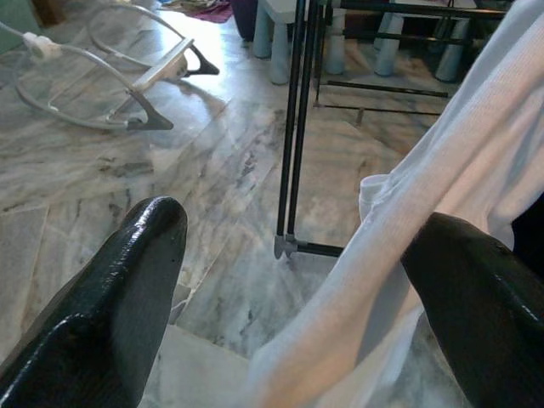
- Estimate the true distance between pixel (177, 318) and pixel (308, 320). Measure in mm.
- 792 mm
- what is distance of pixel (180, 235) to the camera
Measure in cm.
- 9.7 cm
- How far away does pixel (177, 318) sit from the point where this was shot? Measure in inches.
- 31.5 in
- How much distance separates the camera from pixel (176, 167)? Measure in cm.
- 111.4 cm
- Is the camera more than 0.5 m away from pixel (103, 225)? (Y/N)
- Y
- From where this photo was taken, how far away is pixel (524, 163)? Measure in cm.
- 11.7 cm
